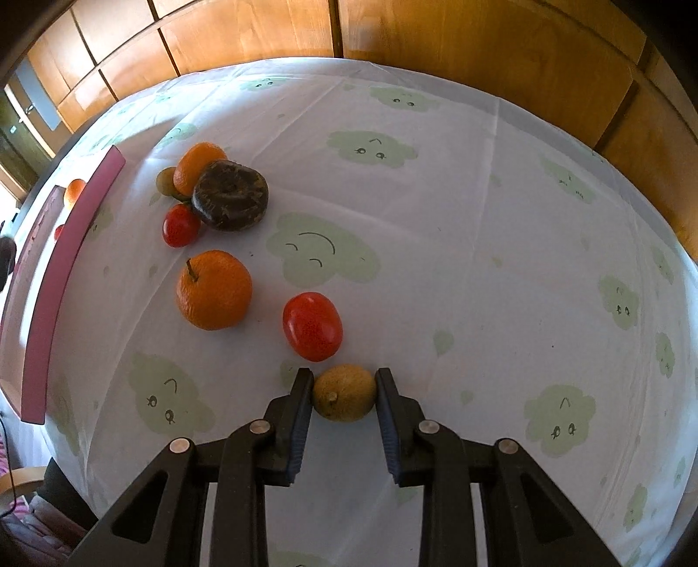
Find the depth of the spot at (365, 450). (in millimeters) Digits only. Answer: 111
Find the depth of the spot at (197, 508). (in millimeters) Digits only. Answer: 52
Find the depth of the spot at (132, 353). (in millimeters) Digits only. Answer: 128
Find the depth of the spot at (511, 227). (in millimeters) Digits only. Answer: 148
